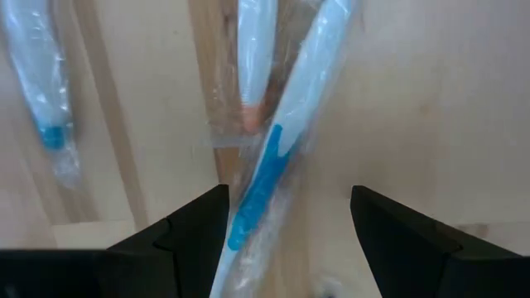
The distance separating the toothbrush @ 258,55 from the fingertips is 5.5 cm.
